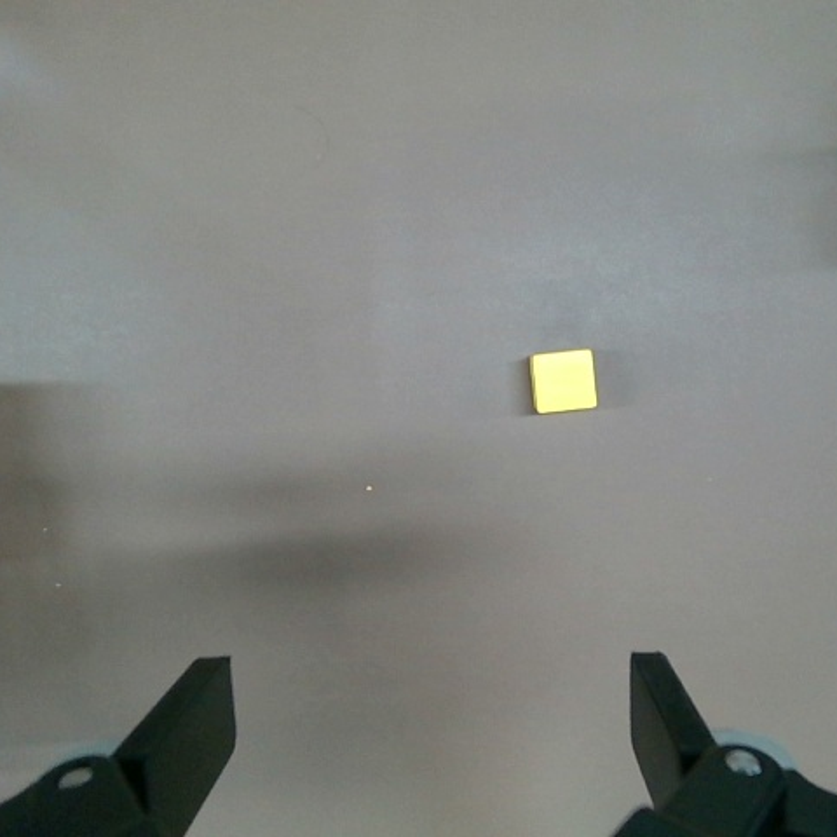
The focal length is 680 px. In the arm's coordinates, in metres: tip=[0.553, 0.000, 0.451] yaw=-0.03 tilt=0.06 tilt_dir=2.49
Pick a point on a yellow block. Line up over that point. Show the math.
Yellow block: pixel (564, 375)
Where the gripper would land: (483, 445)
Error right in the image ≈ 0.069 m
Error up in the image ≈ 0.063 m
Image right, in the arm's axes = (cos(yaw), sin(yaw)) = (cos(-0.03), sin(-0.03)) = (1.000, -0.030)
Image up, in the arm's axes = (-sin(yaw), cos(yaw)) = (0.030, 1.000)
Move = error right · image right + error up · image up = 0.069 · (1.000, -0.030) + 0.063 · (0.030, 1.000) = (0.071, 0.061) m
New position = tip + move = (0.553, 0.000) + (0.071, 0.061) = (0.624, 0.061) m
Distance to move = √(0.071² + 0.061²) = 0.094 m
Lined up before moving (within 0.02 m)? 0.094 ≥ 0.02, so no
